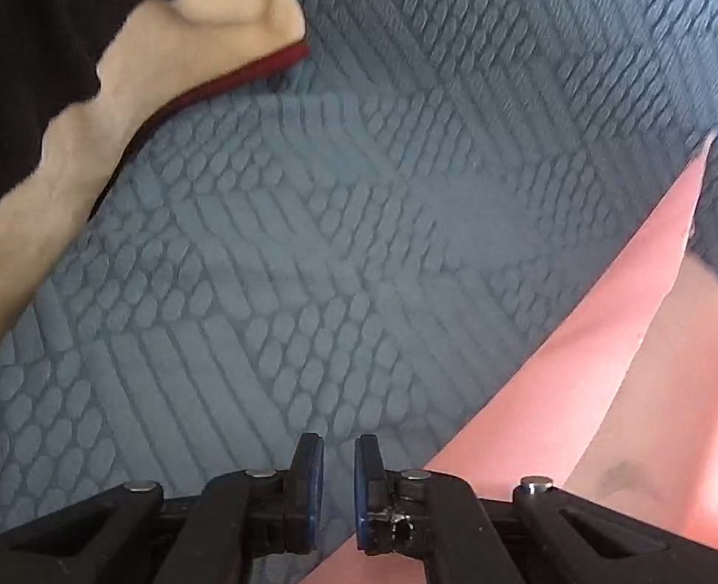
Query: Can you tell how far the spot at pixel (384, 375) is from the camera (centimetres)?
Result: Around 19.0 centimetres.
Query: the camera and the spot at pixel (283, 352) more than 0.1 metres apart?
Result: yes
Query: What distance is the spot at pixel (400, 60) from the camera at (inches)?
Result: I'd say 11.3 inches.
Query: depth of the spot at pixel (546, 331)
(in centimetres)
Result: It's 22.8 centimetres away.
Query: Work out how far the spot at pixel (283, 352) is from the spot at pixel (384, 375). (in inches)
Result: Somewhere around 1.5 inches.
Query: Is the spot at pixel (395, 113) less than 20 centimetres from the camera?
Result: no
